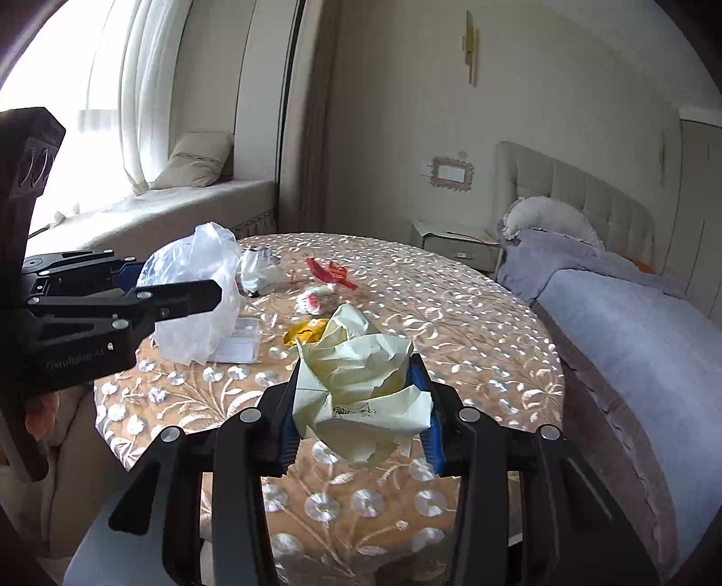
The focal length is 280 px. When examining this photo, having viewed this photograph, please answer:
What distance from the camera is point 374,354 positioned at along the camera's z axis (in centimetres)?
10.3

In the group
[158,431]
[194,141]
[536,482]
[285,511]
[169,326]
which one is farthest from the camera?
[194,141]

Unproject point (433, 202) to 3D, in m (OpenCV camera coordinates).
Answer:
(0.455, -0.586, 1.624)

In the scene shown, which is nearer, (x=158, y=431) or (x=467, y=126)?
(x=158, y=431)

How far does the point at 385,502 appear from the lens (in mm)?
161

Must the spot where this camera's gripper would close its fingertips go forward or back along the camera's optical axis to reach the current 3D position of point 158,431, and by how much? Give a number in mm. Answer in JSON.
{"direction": "forward", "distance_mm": 52}

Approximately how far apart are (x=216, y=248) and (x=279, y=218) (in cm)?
117.4

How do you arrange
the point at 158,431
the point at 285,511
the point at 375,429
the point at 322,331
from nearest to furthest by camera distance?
the point at 375,429
the point at 285,511
the point at 158,431
the point at 322,331

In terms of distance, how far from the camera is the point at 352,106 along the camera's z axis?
53.55 inches

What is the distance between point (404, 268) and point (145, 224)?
57.1 cm

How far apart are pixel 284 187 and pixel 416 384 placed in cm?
122.8

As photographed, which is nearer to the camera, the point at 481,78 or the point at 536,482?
the point at 536,482

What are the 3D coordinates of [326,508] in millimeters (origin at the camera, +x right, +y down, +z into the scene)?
(-24, 150, 154)

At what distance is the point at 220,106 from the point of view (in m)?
1.060

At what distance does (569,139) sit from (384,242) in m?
1.792

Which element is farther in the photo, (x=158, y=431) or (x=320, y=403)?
(x=158, y=431)

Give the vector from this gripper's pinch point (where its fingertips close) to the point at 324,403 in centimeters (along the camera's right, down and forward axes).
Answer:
(-1.3, -0.2, -4.5)

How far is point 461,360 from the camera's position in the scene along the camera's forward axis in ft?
1.065

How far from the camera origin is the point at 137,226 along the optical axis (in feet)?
1.348

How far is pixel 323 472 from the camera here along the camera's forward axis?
184 mm

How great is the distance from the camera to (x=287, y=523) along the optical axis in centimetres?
13.8

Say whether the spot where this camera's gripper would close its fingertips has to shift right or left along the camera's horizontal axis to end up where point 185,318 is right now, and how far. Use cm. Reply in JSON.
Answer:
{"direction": "left", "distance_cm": 9.4}

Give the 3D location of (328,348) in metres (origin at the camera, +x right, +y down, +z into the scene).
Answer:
(-0.013, 0.020, 0.108)

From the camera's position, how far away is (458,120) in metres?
1.373

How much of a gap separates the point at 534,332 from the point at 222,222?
85.8 centimetres

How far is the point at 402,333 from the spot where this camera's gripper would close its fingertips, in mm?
248

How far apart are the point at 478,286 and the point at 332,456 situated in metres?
0.469
